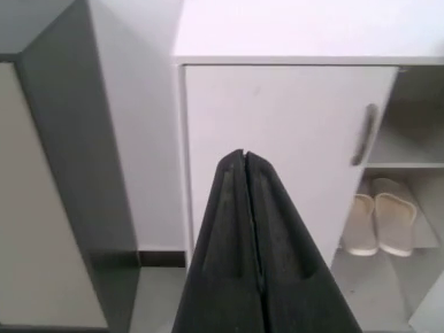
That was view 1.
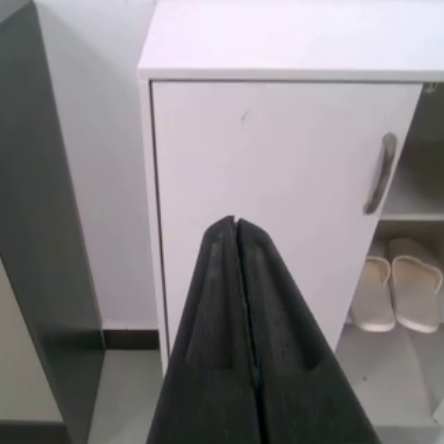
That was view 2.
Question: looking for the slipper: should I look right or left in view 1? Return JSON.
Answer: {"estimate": "right"}

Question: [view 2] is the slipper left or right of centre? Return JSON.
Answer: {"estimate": "right"}

